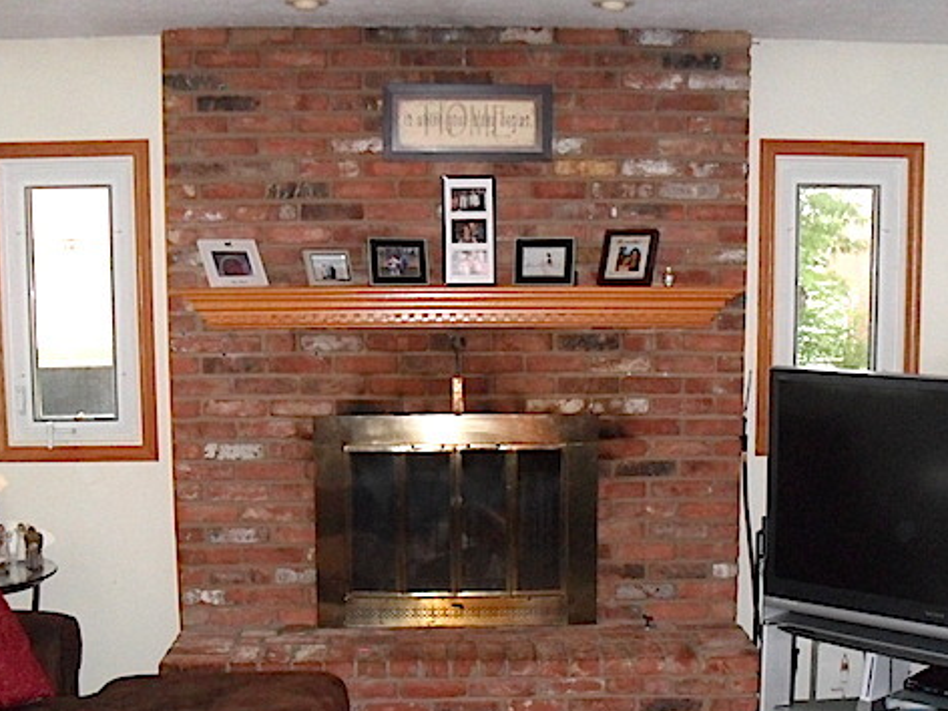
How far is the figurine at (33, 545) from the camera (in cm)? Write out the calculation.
Opposite edges: (31, 525), (31, 571)
True size ≈ 15.2 cm
Size in pixels = 571 - 525 = 46 px
Focal length ≈ 1300 px
Depth = focal length · true size / size in pixels = 1300 · 15.2 / 46 = 429.6 cm
